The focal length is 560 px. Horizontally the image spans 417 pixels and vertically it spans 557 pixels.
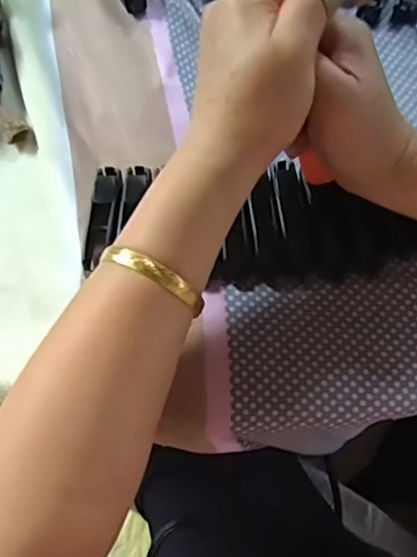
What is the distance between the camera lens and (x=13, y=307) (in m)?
0.33

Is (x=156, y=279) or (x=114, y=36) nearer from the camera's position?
(x=156, y=279)

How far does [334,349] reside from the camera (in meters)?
0.31

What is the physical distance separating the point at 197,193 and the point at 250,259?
0.09 m

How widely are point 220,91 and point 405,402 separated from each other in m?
0.19

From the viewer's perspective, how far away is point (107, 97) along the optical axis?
1.251ft

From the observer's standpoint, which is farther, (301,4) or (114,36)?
(114,36)

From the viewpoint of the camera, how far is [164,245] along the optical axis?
248 millimetres

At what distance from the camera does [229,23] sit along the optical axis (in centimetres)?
25.1

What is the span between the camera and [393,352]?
306 mm

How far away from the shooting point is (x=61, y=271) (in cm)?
33.8

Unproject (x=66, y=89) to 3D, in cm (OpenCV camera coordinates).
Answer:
(-9.5, -12.7, 38.1)

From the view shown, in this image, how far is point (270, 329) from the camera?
31.4 cm

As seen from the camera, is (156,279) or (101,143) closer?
(156,279)

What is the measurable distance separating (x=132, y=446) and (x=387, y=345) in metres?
0.15

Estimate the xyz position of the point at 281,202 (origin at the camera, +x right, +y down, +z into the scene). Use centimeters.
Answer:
(4.3, -4.5, 33.0)

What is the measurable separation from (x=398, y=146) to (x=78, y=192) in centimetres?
19.2

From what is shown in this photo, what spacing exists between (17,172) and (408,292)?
0.26 m

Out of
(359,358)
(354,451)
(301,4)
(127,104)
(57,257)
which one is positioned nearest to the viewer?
(301,4)

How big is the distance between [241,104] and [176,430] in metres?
0.19

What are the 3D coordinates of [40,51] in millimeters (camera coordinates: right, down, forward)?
(-114, -155, 389)

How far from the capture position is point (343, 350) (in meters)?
0.31

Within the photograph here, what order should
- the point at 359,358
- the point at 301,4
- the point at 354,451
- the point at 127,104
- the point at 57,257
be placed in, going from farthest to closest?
the point at 354,451 > the point at 127,104 > the point at 57,257 > the point at 359,358 > the point at 301,4
